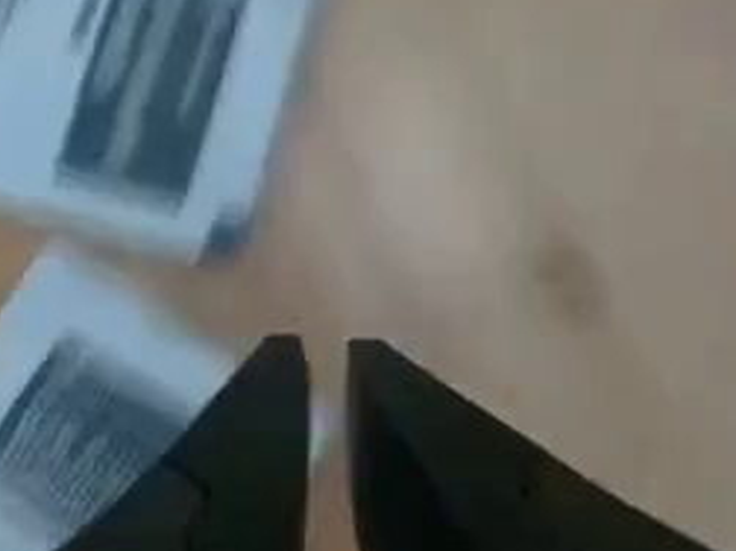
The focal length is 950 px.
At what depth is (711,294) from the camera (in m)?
0.152

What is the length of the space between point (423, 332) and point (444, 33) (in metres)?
0.047

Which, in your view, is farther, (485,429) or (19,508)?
(19,508)

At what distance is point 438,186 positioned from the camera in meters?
0.148

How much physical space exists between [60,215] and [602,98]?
86mm

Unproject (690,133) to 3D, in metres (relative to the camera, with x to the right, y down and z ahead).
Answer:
(0.050, -0.023, 0.155)

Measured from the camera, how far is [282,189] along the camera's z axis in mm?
144

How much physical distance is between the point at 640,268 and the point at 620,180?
0.045 ft

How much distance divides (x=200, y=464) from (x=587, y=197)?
94 millimetres

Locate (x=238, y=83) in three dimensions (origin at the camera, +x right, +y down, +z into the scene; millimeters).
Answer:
(-20, -29, 143)

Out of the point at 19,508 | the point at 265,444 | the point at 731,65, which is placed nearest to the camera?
the point at 265,444

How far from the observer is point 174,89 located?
5.54 inches

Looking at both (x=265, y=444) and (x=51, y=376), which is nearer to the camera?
(x=265, y=444)

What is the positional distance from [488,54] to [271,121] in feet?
0.119

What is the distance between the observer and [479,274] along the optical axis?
14.7 centimetres

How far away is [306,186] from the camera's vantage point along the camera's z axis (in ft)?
0.474

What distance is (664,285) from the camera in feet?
0.497

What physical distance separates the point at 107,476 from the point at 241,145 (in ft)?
0.171

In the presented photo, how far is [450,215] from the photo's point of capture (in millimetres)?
147

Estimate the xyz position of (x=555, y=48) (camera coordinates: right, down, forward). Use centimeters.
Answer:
(2.9, -3.6, 15.3)

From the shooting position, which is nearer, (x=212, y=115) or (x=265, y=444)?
(x=265, y=444)

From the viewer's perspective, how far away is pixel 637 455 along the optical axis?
0.148 metres

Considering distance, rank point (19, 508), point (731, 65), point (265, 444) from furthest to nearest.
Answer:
point (731, 65)
point (19, 508)
point (265, 444)
